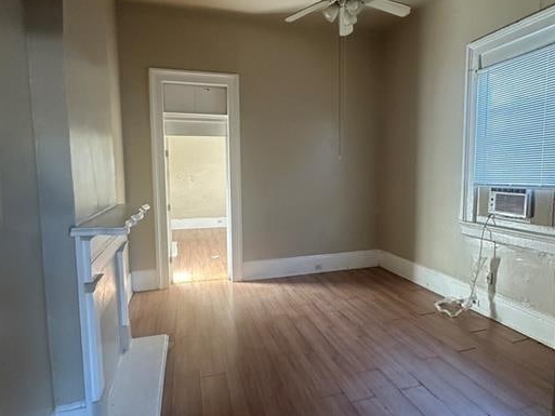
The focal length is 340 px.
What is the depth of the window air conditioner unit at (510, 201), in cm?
279.1
